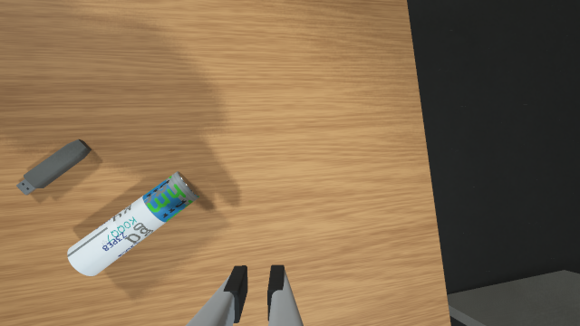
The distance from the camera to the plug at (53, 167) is 15 centimeters.
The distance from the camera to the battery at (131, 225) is 14 centimeters.
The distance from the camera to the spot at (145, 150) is 17 centimeters.
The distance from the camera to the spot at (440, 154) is 114 centimeters.
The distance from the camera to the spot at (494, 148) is 121 centimeters.
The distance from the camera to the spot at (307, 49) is 20 centimeters.
